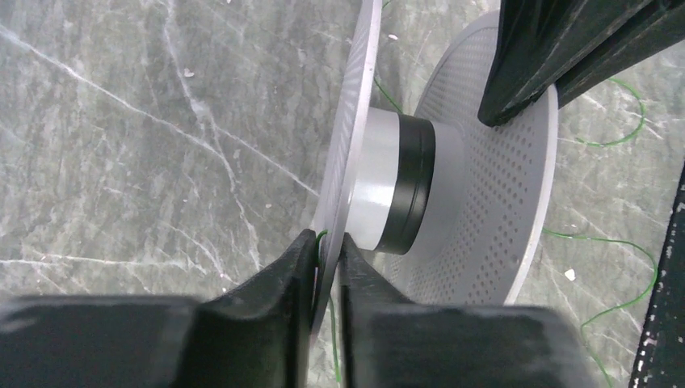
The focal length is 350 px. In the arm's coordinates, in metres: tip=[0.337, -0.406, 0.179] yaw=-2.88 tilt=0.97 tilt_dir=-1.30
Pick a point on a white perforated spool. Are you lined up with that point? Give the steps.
White perforated spool: at (472, 274)
Spot straight below the gripper: (327, 237)
Error right in the image ≈ 0.058 m
Error up in the image ≈ -0.013 m
Image right, in the arm's axes = (cos(yaw), sin(yaw)) = (cos(-2.88), sin(-2.88)) = (-0.966, -0.259)
Image up, in the arm's axes = (-sin(yaw), cos(yaw)) = (0.259, -0.966)
Move = error right × image right + error up × image up = 0.058 × (-0.966, -0.259) + (-0.013) × (0.259, -0.966) = (-0.059, -0.002) m
New position = tip + move = (0.337, -0.406) + (-0.059, -0.002) = (0.278, -0.408) m
Length of the move = √((-0.059)² + (-0.002)²) = 0.059 m
Lined up (within 0.02 m)? 0.059 ≥ 0.02, so no
